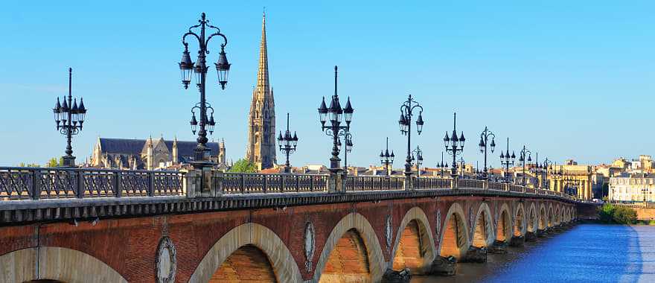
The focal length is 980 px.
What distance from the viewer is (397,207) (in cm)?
4581

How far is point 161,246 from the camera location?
21.8m

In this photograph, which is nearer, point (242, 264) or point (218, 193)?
point (218, 193)

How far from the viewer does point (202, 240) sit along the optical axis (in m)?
24.0

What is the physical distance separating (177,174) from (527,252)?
61.1 metres

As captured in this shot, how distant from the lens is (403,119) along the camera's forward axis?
49000mm

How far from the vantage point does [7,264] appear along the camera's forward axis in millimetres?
16312

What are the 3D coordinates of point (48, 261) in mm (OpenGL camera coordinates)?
(-4973, -2126, -17516)

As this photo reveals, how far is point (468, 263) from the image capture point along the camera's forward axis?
211 ft

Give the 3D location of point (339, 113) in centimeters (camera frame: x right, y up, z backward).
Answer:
(42, 103, -3622)

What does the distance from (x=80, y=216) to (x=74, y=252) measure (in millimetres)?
793

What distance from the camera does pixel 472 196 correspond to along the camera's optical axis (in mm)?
66938

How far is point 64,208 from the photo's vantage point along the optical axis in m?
17.3

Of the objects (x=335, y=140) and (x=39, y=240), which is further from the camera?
(x=335, y=140)

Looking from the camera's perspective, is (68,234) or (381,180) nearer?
(68,234)

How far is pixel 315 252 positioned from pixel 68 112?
9381mm

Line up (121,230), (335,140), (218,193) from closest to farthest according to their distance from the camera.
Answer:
1. (121,230)
2. (218,193)
3. (335,140)

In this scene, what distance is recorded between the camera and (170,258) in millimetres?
22312

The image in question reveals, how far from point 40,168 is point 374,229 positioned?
84.0 ft

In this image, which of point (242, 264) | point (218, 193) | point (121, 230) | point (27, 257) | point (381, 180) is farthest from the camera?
point (381, 180)

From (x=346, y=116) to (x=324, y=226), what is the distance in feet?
16.5

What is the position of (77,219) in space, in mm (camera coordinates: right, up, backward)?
(-4582, -1427, -18062)

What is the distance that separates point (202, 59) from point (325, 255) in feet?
40.6
